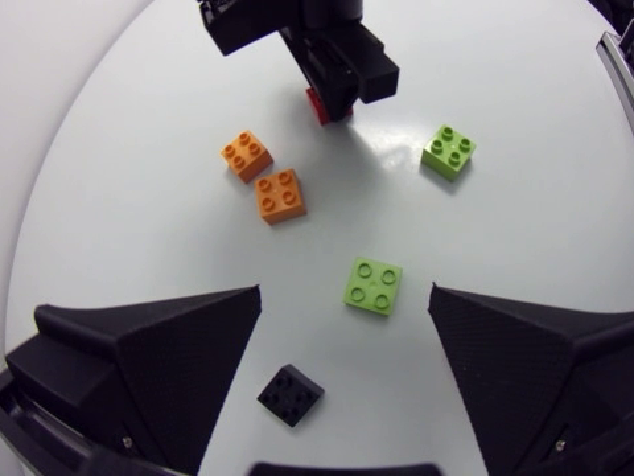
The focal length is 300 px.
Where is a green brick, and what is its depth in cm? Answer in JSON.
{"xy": [373, 283], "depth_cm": 18.4}
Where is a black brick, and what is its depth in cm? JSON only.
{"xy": [292, 396], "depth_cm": 16.5}
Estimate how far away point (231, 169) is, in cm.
24.9
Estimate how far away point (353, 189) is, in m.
0.230
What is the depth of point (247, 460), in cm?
16.4
